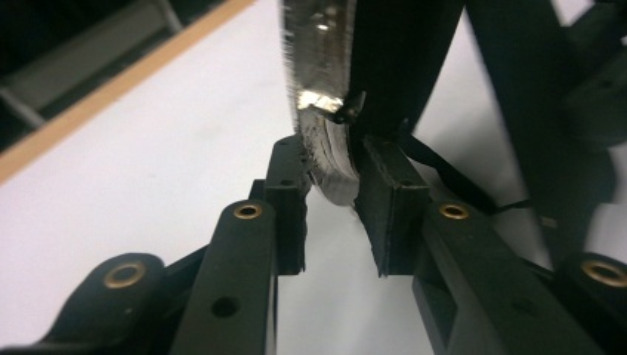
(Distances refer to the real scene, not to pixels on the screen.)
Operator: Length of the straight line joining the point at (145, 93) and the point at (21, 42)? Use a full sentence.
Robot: The straight-line distance between the point at (145, 93) and the point at (21, 42) is 1557 millimeters.
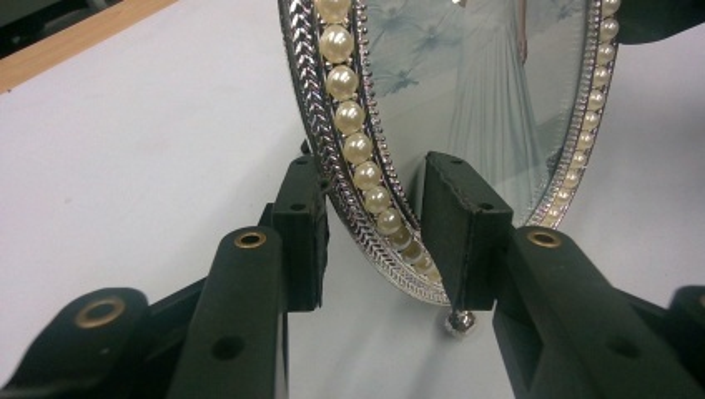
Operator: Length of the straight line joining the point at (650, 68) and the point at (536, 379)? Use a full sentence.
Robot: The straight-line distance between the point at (650, 68) and the point at (536, 379) is 295 millimeters.
